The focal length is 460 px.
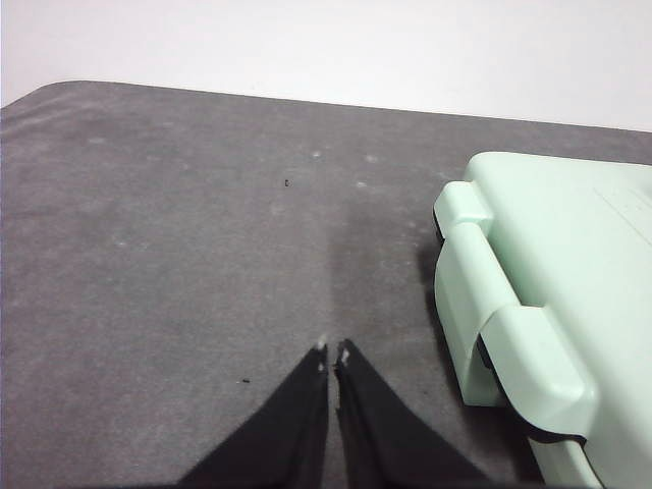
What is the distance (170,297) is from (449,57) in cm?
54.4

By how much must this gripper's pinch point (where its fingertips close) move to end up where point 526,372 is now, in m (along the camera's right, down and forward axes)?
(0.074, 0.020, 0.057)

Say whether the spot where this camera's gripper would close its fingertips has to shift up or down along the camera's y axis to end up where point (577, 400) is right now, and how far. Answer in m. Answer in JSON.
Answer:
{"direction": "down", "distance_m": 0.027}

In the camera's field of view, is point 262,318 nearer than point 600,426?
No

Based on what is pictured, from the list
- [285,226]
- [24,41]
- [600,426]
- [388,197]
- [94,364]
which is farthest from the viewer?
[24,41]

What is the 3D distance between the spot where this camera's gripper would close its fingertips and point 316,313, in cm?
18.4

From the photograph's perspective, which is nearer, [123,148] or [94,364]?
[94,364]

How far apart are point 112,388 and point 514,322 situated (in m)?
0.202

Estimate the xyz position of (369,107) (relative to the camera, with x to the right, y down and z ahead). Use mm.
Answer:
(54, -207, 697)

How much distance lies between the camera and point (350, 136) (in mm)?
588

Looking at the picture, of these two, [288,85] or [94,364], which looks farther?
[288,85]

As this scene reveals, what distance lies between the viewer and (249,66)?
66.1 centimetres

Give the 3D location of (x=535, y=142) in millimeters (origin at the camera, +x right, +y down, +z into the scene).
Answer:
(274, -140, 632)

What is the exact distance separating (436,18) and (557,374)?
1.925 feet

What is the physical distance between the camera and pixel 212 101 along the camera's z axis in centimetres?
64.6

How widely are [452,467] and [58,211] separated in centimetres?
39.4

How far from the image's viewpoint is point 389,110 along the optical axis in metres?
0.692

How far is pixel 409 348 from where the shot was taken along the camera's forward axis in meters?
0.287

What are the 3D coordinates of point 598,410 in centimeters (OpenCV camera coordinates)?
(9.5, 5.9, 16.7)

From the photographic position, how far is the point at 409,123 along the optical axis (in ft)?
2.132

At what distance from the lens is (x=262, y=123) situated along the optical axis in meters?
0.593

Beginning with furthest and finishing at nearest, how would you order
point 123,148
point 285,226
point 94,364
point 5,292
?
point 123,148 > point 285,226 > point 5,292 > point 94,364

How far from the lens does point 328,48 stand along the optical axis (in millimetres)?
651

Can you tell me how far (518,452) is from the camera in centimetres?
23.4

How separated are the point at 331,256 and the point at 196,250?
0.103 metres

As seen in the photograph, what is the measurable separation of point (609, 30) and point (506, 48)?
0.143 m

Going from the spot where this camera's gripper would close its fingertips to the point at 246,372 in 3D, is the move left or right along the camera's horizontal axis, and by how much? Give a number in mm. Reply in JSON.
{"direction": "left", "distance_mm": 50}
